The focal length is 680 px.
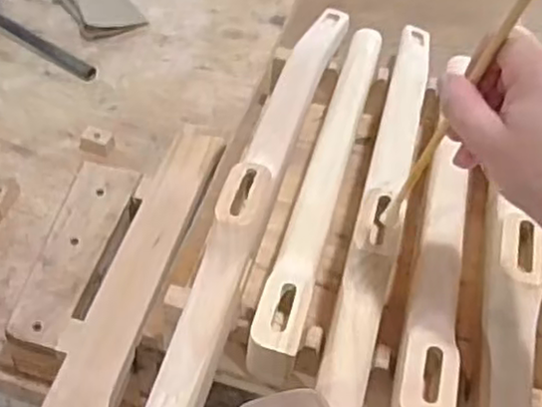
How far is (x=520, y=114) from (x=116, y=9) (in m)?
0.904

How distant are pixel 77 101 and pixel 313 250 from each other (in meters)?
0.615

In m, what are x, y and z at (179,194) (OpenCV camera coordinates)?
(-0.095, -0.010, 0.694)

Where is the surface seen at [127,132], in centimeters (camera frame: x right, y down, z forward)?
(-20.8, -10.2, 96.1)

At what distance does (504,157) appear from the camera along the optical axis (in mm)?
376

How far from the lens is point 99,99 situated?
1.005 metres

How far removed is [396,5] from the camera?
94.0 cm

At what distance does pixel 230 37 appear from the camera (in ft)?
3.723

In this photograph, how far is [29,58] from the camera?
104.9 centimetres

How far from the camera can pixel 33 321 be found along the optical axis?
65.0 centimetres

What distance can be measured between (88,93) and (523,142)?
77.1 cm

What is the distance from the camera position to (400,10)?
0.932 m

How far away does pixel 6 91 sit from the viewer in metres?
1.000

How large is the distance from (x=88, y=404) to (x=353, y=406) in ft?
0.728

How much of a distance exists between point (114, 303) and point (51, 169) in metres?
0.353

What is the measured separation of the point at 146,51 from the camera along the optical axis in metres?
1.100

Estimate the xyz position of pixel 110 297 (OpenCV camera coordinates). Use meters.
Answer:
(-0.148, 0.086, 0.609)
